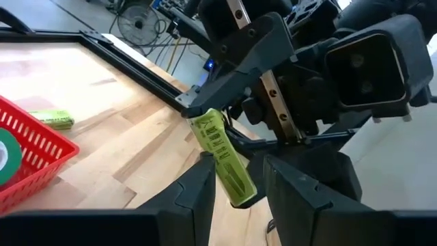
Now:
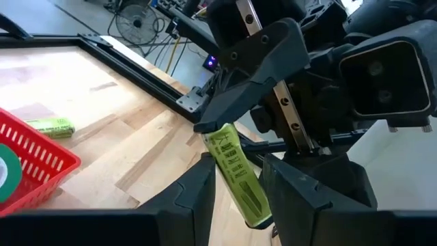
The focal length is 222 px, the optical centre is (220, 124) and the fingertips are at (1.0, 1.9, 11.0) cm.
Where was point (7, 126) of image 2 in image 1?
[8, 115]
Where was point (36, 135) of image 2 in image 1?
[36, 123]
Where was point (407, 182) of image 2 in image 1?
[394, 176]
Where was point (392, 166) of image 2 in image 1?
[381, 161]
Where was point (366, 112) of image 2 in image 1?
[350, 103]
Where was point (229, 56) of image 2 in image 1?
[219, 49]
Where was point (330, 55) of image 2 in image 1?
[316, 48]
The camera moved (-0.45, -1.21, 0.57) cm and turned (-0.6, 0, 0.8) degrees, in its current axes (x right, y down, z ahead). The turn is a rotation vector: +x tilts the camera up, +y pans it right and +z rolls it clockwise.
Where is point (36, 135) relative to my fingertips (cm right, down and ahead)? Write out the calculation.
Match in image 1: (36, 123)
Lens distortion: small
Corrected for the turn = (36, 123) rotated by (0.6, 0, -0.8) degrees = (36, 123)
Shift in y = 123 - 135 = -12 px
Pixels from centre = 123 - 124 = -1 px
Depth = (focal length × move down - pixels from centre × move ahead) / shift = (222 × (-1.21) - (-1) × 0.57) / (-12) = (-268.62 - (-0.57)) / (-12) = -268.05 / (-12) = 22.3 cm
Right of the camera ≈ -18.8 cm
Down from the camera ≈ 1.1 cm
Offset = (right, down, depth) - fingertips = (-18.8, 1.1, 22.3) - (1.0, 1.9, 11.0) = (-19.8, -0.8, 11.3) cm
If I closed now, would that point be between the fingertips? no
